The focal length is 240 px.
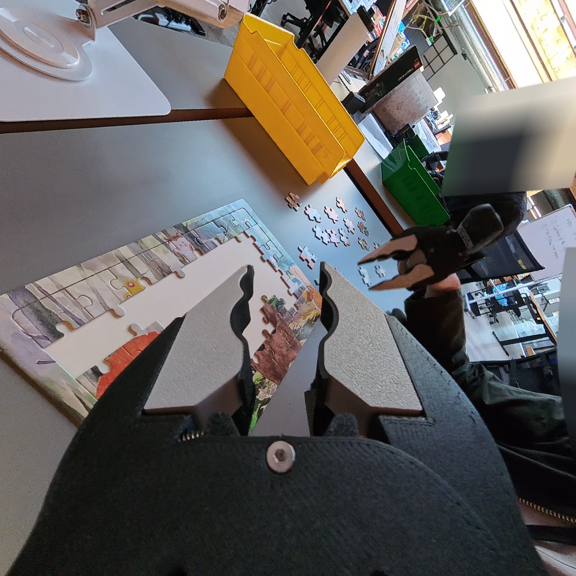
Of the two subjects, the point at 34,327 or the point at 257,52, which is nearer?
the point at 34,327

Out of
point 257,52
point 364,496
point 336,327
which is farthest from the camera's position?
point 257,52

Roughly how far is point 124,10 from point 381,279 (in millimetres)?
588

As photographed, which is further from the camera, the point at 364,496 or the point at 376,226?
the point at 376,226

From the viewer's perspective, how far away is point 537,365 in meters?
1.535

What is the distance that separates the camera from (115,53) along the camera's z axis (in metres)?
0.316

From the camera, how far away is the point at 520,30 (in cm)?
409.6

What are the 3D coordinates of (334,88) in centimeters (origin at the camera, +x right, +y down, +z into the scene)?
(19.1, -81.9, 99.1)

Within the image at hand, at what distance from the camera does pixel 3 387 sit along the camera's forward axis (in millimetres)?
152

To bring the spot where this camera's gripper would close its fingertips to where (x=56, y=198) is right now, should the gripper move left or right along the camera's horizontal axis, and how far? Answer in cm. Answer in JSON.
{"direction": "left", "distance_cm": 20.1}

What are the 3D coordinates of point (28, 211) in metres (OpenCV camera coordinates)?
(-0.209, -0.062, 0.194)

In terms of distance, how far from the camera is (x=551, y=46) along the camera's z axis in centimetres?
404.0

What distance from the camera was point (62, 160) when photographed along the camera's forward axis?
22.6 cm

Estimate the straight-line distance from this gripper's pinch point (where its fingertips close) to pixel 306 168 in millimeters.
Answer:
429

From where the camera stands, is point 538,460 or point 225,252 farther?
point 538,460

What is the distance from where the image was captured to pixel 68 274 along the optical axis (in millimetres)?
195

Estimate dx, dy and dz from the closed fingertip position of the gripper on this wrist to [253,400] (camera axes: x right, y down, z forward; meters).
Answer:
(-0.035, 0.132, 0.100)

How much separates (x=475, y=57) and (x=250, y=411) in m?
7.081

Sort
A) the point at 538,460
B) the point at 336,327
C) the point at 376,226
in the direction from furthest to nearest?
the point at 376,226 > the point at 538,460 > the point at 336,327

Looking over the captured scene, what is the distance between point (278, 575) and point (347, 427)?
0.028 m

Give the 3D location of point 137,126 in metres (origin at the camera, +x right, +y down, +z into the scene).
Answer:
(-0.185, -0.199, 0.297)

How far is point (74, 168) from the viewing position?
23.0cm

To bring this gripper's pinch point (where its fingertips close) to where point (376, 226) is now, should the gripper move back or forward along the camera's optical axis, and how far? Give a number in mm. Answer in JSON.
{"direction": "forward", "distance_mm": 550}

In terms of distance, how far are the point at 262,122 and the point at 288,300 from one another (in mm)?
389

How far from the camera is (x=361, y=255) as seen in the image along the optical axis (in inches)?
22.20

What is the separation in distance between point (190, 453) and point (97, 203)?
0.268 meters

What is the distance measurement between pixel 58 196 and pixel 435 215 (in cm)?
103.3
